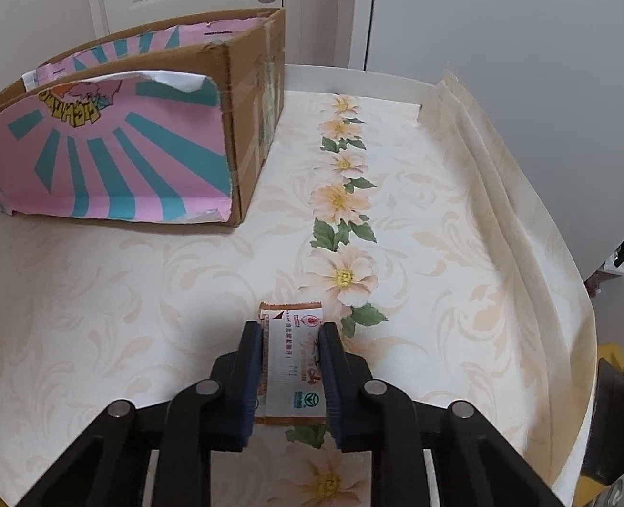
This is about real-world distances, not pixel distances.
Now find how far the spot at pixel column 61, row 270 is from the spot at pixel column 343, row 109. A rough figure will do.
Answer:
The straight-line distance between the spot at pixel column 343, row 109 and the spot at pixel column 61, row 270 is 0.28 m.
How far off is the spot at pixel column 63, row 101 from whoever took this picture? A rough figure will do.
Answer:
The depth of the spot at pixel column 63, row 101 is 0.09 m.
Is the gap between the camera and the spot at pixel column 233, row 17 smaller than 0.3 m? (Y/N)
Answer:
Y
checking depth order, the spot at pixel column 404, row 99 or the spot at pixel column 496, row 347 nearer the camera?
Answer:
From the camera's viewpoint, the closer of the spot at pixel column 404, row 99 and the spot at pixel column 496, row 347 is the spot at pixel column 496, row 347.
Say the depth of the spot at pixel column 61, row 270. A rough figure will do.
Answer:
Seen from the camera, the spot at pixel column 61, row 270 lies at a depth of 0.13 m.
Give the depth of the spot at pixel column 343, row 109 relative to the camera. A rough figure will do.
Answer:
Looking through the camera, the spot at pixel column 343, row 109 is about 0.26 m away.
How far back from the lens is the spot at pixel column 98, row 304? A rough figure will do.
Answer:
In camera coordinates, the spot at pixel column 98, row 304 has a depth of 0.12 m.
